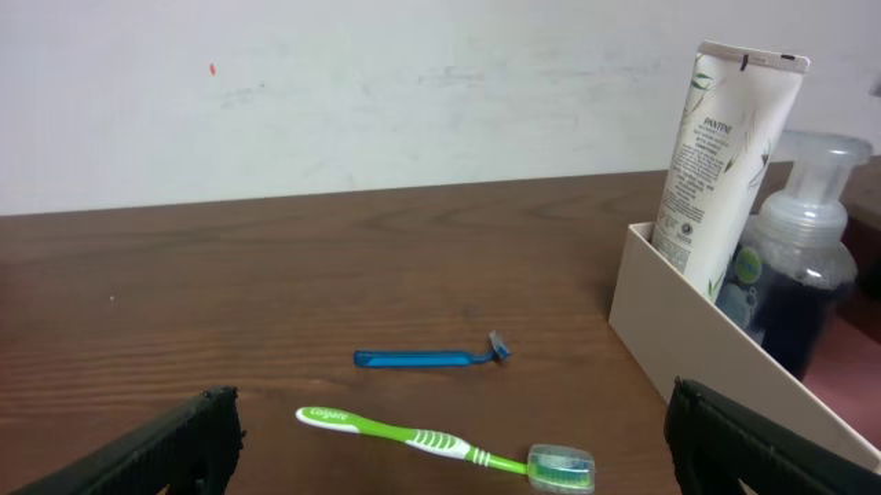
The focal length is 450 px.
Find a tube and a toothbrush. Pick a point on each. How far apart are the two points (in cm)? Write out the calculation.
Tube: pixel (745, 80), depth ≈ 23.5 cm
Toothbrush: pixel (558, 468), depth ≈ 24.7 cm
Difference across the image ≈ 23.3 cm
Depth difference = 24.7 − 23.5 = 1.2 cm
Total distance = √(difference across the image² + depth difference²) = √(23.3² + 1.2²) = 23.3 cm
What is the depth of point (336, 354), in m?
0.348
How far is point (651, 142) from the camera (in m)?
0.615
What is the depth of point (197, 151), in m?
0.558
